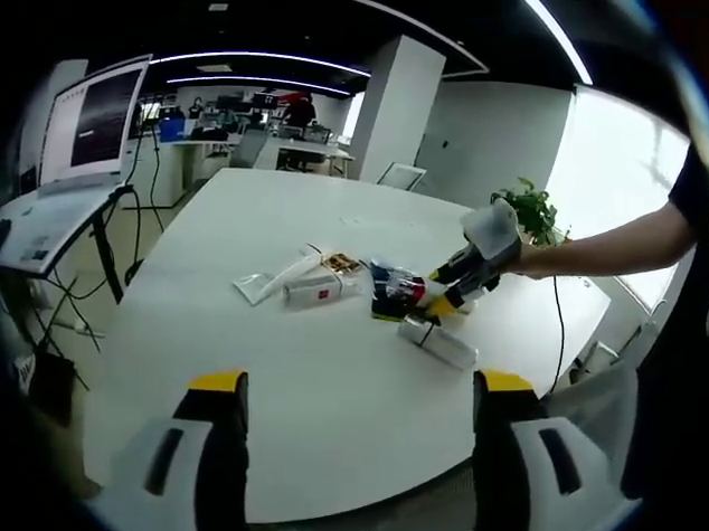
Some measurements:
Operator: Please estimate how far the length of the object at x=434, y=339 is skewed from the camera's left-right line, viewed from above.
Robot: 36 degrees
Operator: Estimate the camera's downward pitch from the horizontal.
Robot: 31 degrees
